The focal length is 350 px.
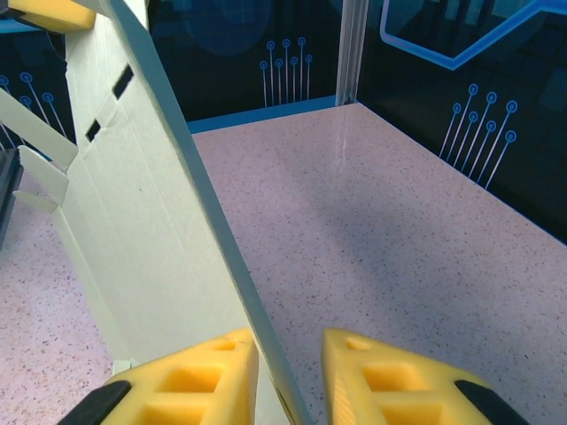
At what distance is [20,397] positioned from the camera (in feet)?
1.040

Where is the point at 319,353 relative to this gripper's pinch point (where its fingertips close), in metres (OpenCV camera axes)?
(0.033, 0.104, 0.256)

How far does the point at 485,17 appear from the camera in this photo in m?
0.512

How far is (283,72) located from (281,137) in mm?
200

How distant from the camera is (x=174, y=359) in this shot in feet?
0.239

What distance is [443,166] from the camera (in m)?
0.611

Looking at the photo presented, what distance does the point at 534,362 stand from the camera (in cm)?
34.0

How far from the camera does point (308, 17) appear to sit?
740mm

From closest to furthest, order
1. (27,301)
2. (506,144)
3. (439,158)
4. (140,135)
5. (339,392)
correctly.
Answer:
(339,392) → (140,135) → (27,301) → (506,144) → (439,158)

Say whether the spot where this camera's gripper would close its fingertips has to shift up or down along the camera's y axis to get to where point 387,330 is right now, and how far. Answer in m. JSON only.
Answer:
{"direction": "down", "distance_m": 0.087}

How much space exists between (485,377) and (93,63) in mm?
395

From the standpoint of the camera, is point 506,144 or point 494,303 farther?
point 506,144

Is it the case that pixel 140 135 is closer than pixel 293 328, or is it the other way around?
pixel 140 135

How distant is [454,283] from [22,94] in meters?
0.771

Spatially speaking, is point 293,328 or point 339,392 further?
point 293,328

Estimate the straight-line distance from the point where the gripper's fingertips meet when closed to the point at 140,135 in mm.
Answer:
84

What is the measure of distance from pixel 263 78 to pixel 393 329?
623 millimetres

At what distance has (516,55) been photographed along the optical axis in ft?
1.586

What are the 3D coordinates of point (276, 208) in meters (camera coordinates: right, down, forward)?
(-0.012, -0.011, 0.525)

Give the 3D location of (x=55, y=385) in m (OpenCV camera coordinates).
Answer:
(-0.217, 0.160, 0.324)

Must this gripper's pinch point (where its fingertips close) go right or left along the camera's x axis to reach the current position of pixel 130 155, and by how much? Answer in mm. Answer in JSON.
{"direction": "left", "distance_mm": 59}

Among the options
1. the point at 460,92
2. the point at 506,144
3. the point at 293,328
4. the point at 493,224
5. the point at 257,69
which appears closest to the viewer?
the point at 293,328

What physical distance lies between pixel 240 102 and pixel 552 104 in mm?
581

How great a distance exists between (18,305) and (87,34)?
1.243ft

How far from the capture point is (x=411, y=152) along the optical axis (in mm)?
647

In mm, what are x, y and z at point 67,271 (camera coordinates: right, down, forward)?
(-272, 69, 431)

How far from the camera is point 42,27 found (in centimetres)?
15.7
